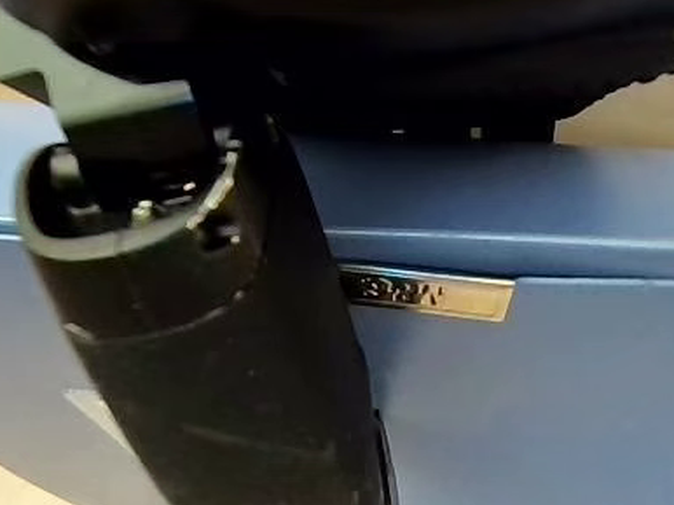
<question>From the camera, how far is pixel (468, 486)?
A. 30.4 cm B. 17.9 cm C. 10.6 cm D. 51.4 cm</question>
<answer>C</answer>
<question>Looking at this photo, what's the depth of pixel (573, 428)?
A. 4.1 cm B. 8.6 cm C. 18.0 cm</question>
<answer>B</answer>
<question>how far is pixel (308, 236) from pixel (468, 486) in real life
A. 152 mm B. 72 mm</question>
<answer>B</answer>
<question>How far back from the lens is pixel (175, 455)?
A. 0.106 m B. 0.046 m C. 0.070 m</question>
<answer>C</answer>
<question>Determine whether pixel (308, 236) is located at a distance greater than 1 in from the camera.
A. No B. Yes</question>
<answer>B</answer>
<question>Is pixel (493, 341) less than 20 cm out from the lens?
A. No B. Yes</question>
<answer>B</answer>
